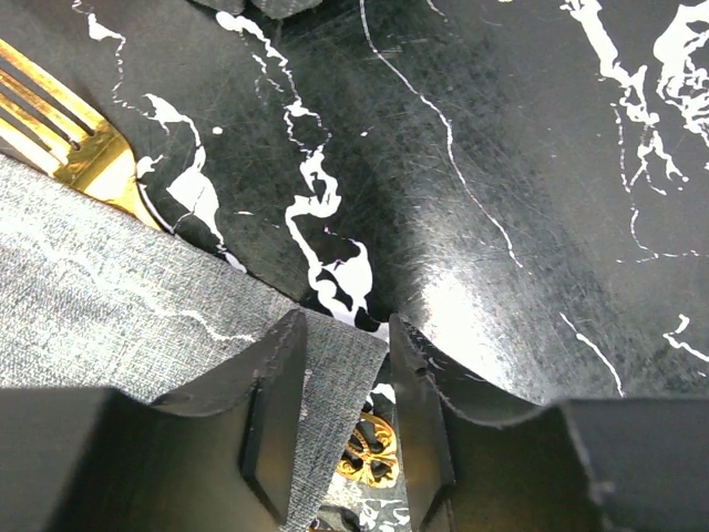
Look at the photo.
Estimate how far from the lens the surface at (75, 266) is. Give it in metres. approx. 0.145 metres
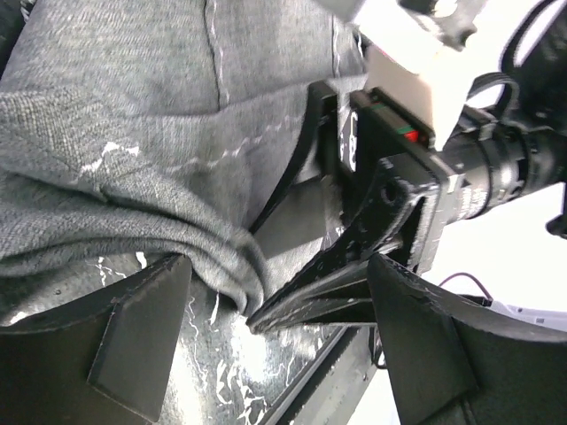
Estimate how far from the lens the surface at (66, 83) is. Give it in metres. approx. 0.132 metres
